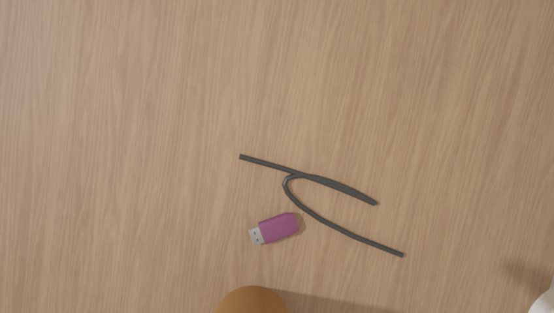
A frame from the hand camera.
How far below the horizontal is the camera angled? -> 81 deg
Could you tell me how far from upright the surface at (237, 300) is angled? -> 8 deg
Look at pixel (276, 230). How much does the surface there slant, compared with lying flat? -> 0 deg
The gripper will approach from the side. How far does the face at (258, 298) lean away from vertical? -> 8 deg
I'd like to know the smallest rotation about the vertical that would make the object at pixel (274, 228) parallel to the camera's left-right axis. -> 20 deg
